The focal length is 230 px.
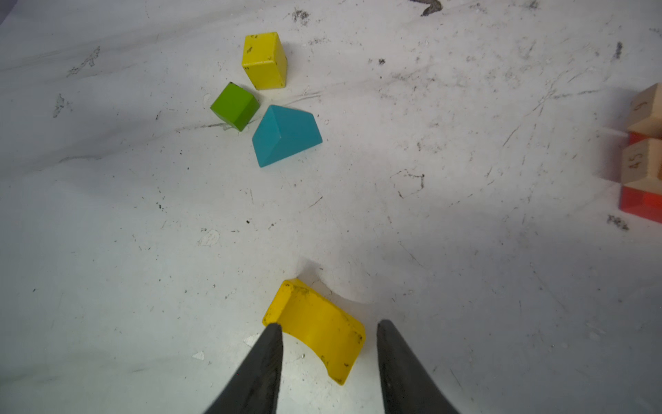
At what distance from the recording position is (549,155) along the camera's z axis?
0.171m

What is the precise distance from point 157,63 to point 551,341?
1.319 feet

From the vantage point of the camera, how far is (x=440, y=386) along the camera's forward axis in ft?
0.481

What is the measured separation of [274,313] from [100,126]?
260 millimetres

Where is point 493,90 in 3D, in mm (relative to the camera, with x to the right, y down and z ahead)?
(135, -83, 189)

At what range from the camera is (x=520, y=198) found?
167mm

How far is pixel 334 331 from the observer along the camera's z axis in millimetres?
144

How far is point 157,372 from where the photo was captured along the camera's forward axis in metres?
0.172

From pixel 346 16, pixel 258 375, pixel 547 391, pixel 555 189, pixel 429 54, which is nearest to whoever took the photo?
pixel 258 375

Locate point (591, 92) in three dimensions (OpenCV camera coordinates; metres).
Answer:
(0.202, -0.077, 0.178)

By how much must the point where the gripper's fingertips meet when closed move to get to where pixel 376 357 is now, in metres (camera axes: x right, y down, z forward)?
(0.034, 0.048, 0.061)

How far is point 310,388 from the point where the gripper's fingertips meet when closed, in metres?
0.092

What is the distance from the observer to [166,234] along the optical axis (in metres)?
0.199

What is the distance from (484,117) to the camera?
7.26 inches

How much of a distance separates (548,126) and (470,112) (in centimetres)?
5.5

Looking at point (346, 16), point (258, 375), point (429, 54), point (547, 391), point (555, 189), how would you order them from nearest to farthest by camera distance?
point (258, 375) → point (547, 391) → point (555, 189) → point (429, 54) → point (346, 16)

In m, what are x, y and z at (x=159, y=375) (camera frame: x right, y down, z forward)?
(-0.123, 0.121, 0.172)

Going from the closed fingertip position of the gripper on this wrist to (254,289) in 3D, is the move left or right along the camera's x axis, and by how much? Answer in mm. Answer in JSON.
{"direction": "left", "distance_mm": 54}

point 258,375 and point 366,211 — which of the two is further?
point 366,211

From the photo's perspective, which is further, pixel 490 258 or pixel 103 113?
pixel 103 113

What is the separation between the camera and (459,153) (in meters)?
0.180

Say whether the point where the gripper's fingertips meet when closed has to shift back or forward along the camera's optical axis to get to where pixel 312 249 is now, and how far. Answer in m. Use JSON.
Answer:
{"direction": "forward", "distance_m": 0.084}

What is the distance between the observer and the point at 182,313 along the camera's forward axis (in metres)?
0.180

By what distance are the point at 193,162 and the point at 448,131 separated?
221 mm

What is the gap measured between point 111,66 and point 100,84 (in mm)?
22

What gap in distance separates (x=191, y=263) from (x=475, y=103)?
10.25 inches
